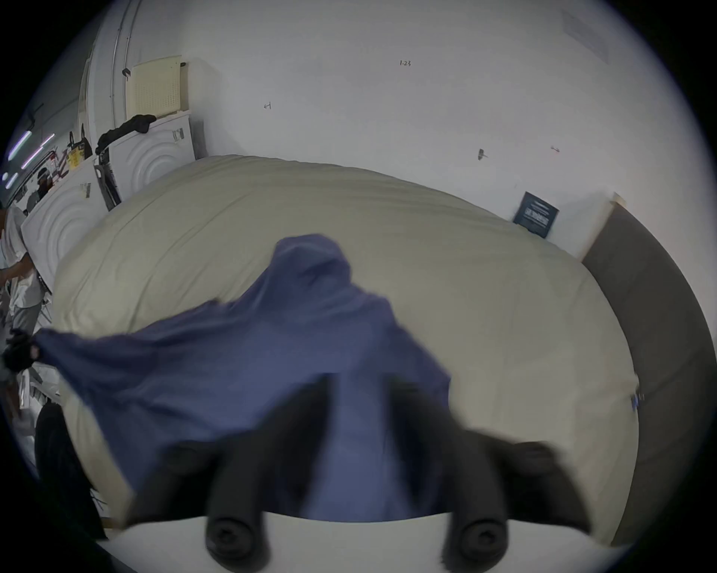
**Depth ordering question: the surface at (520,185) in front of the surface at (478,317) relative to the camera? Answer yes or no.**
No.

**Depth ordering question: the surface at (483,213) in front of the surface at (323,334) relative to the camera? Answer yes or no.**
No.

**Depth ordering question: the surface at (238,215) in front of the surface at (467,169) relative to the camera? Answer yes or no.**
Yes.

**Range to the surface at (390,146) in inches? Tell me briefly.**
27.8 inches.

**What's the distance between the surface at (467,169) and the surface at (323,334) in inches? Tell me briefly.**
Around 30.9 inches.

